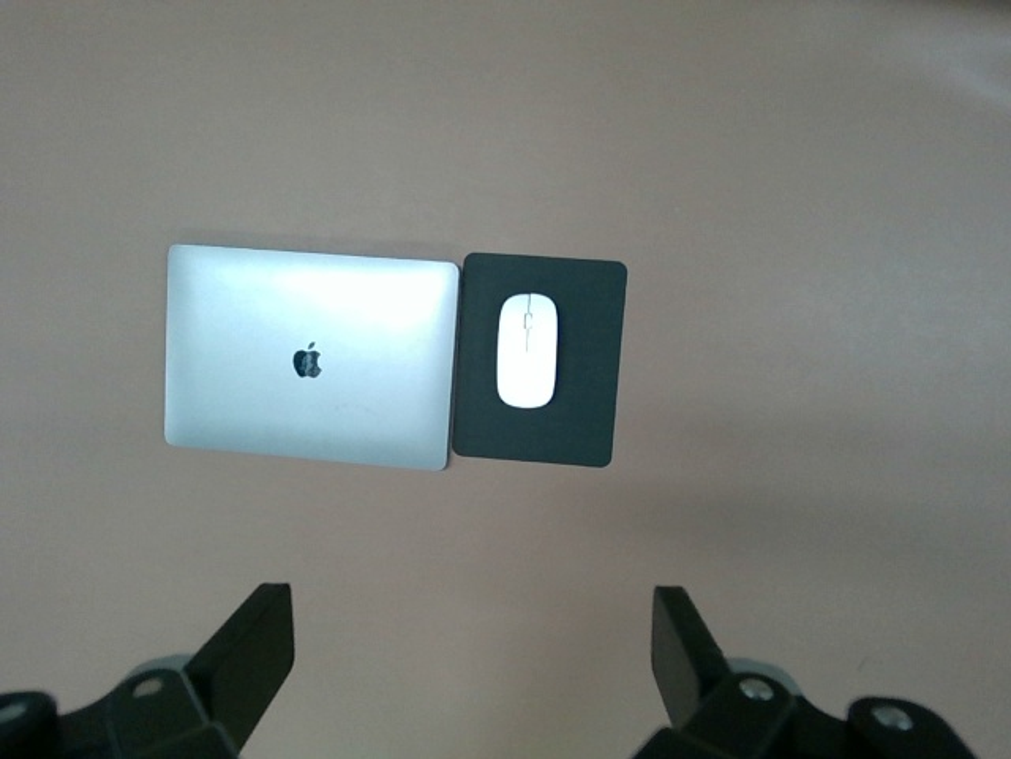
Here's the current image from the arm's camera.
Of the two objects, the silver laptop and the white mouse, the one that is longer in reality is the silver laptop.
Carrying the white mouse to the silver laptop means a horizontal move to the left in the frame.
